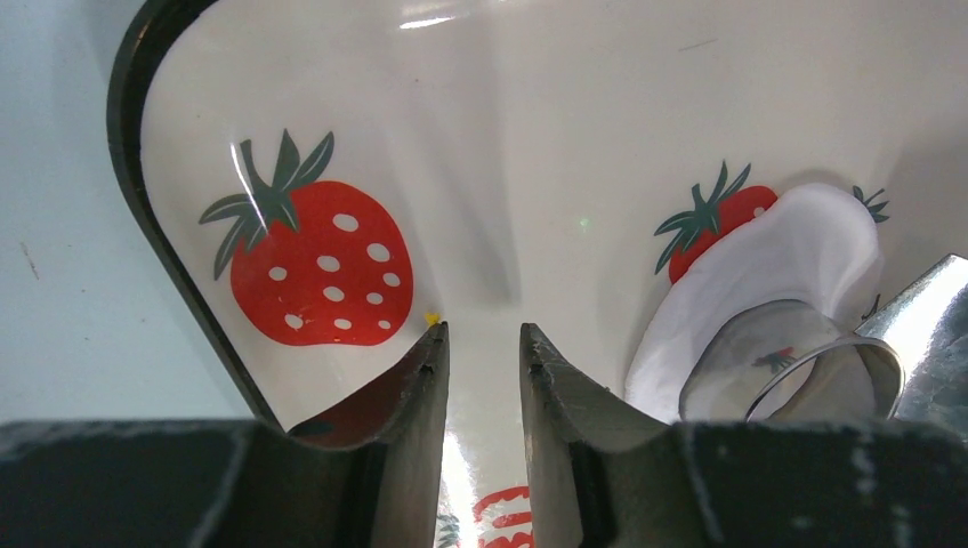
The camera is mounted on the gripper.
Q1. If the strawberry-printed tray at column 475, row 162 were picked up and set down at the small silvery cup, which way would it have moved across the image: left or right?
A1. right

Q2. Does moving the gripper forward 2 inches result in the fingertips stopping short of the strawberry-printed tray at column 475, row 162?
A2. no

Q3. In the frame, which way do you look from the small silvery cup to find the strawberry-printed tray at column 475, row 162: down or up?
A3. up

